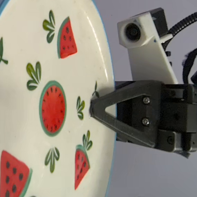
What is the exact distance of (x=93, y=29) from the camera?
233 mm

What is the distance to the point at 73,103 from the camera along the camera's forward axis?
0.704 feet

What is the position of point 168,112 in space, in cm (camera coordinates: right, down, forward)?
(6.6, 1.3, 29.0)

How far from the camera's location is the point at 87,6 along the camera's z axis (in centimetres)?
21.2

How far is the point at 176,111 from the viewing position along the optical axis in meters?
0.288

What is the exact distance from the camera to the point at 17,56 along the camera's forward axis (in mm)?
135

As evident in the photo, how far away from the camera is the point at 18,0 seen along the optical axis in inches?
4.94

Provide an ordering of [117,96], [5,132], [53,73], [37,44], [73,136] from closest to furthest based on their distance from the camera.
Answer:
[5,132], [37,44], [53,73], [73,136], [117,96]

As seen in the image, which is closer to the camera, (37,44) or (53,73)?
(37,44)

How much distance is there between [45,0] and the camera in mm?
160

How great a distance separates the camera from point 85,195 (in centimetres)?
23.5

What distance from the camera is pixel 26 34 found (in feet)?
0.468

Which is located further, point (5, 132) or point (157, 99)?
point (157, 99)

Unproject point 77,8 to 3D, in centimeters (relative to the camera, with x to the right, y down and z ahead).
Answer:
(-1.8, -7.2, 20.4)

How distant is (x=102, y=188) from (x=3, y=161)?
5.77 inches

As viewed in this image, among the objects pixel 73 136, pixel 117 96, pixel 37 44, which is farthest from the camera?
pixel 117 96

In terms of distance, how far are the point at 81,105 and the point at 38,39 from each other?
0.089 m

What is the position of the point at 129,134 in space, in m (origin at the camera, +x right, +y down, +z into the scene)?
(0.027, 0.034, 0.273)

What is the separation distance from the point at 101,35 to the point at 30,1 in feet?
0.359

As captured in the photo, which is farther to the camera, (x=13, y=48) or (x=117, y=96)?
(x=117, y=96)

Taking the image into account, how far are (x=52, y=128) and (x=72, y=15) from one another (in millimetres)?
90

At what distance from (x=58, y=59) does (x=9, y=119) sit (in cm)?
7.1

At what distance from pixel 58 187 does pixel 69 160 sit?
0.080ft
